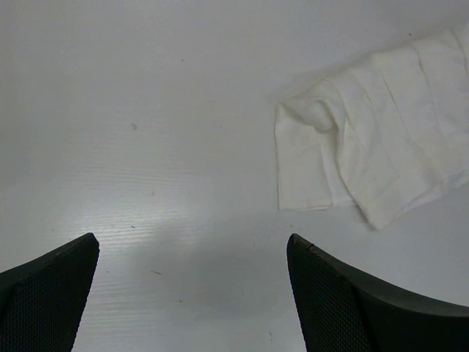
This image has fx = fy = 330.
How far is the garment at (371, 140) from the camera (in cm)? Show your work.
True size ≈ 22.0 cm
Edge pixels: (371, 56), (371, 224)
Apparent size = 224 - 56 = 168 px
Distance = focal length × true size / apparent size = 330 × 22.0 / 168 = 43.2 cm
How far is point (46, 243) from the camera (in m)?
0.353
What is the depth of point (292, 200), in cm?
38.9
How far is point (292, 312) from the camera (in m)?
0.375
